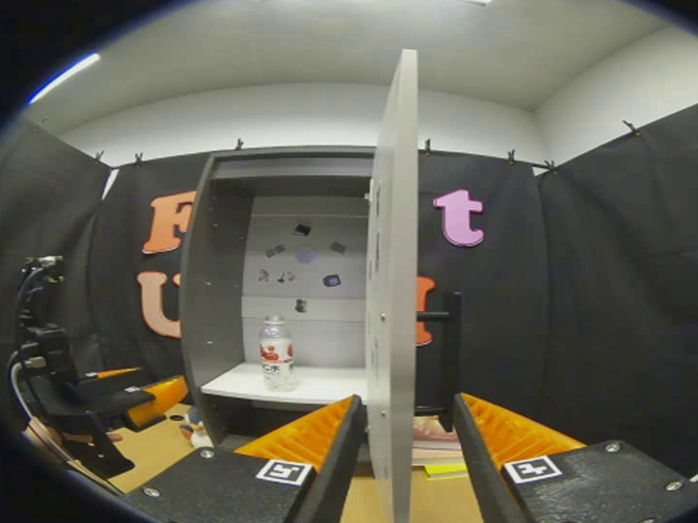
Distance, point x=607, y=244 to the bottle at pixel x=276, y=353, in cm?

That's roughly 106.1 cm.

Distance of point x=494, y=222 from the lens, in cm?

Point x=494, y=222 sits about 109.4 cm away.

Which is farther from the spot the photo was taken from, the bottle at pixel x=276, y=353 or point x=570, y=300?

Point x=570, y=300 lies farther out.

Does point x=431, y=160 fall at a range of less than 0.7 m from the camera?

no

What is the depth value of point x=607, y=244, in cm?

It's 76.1 cm away.

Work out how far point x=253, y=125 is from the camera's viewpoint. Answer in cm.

About 179.0 cm from the camera.

